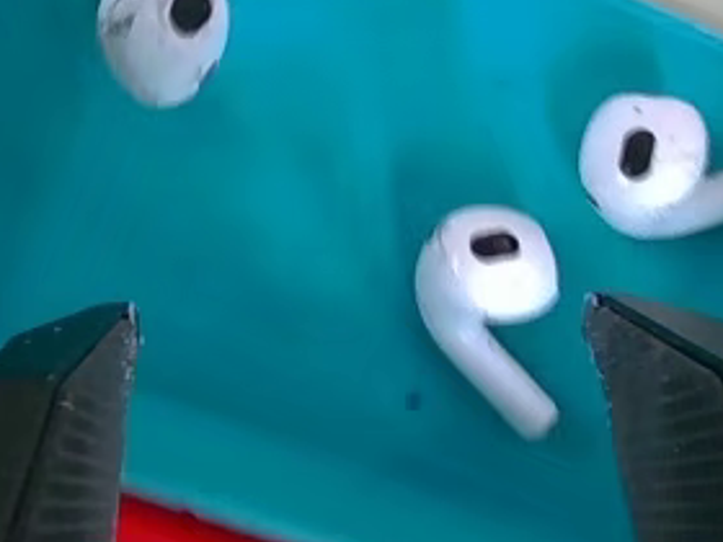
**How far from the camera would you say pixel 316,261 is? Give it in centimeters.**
16.6 cm

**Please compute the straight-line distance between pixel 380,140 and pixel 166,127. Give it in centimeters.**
3.5 cm

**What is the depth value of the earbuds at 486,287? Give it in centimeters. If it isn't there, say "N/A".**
15.9 cm

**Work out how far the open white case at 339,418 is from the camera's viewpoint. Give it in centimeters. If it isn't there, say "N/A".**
N/A

